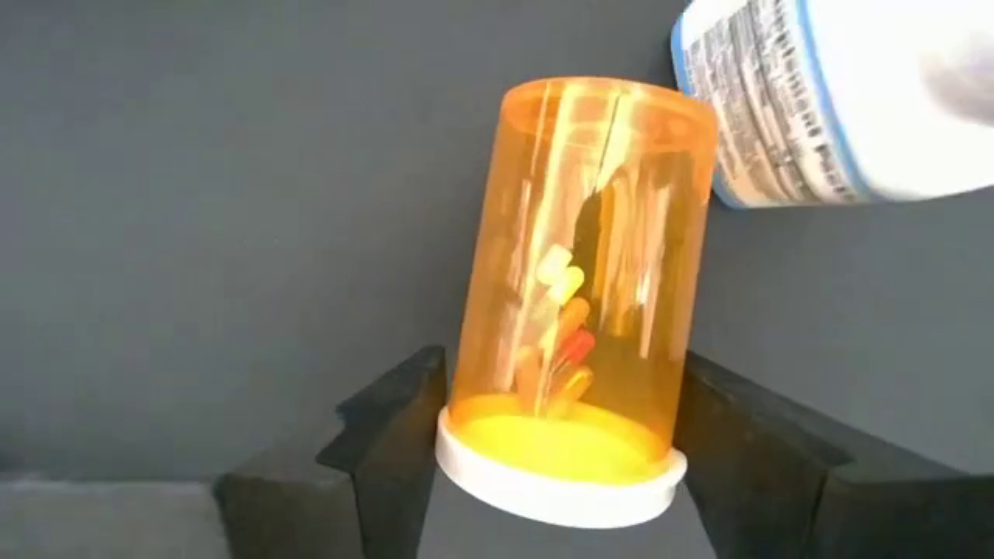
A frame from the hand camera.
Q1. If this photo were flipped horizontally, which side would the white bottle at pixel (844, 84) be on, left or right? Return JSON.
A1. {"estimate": "left"}

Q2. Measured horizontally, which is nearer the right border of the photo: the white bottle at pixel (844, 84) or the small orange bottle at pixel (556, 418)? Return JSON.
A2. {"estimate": "the white bottle"}

